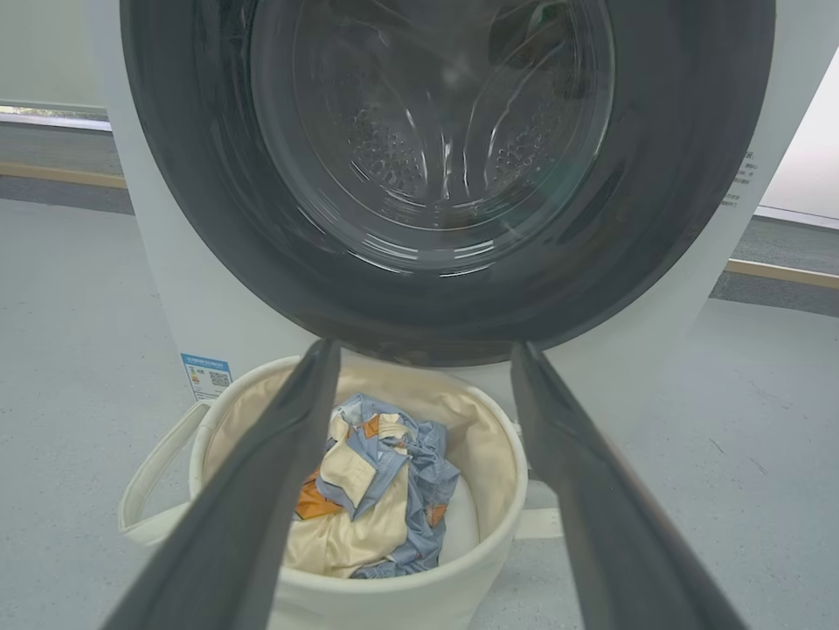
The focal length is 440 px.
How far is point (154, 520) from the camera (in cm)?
35.5
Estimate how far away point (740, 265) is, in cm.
106.4
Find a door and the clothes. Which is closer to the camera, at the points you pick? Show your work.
Door: pixel (668, 219), depth ≈ 33.4 cm
Clothes: pixel (377, 490), depth ≈ 37.5 cm
Compare the depths: 33.4 < 37.5
Closer: door
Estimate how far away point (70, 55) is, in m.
1.12
